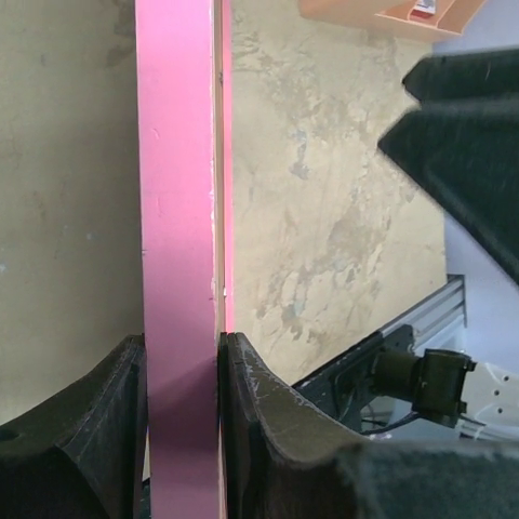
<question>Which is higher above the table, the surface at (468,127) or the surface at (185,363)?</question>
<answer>the surface at (468,127)</answer>
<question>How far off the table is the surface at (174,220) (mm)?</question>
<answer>258 mm</answer>
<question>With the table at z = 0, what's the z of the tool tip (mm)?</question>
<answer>238 mm</answer>
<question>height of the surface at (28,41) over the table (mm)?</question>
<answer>0 mm</answer>
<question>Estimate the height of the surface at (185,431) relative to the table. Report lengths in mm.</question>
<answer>254 mm</answer>
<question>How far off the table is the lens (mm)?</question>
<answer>355 mm</answer>
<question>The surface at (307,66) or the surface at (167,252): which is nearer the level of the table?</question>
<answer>the surface at (307,66)</answer>
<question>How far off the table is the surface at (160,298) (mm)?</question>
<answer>253 mm</answer>
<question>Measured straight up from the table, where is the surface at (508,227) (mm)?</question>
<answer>317 mm</answer>
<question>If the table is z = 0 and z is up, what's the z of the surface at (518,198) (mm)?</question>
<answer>319 mm</answer>
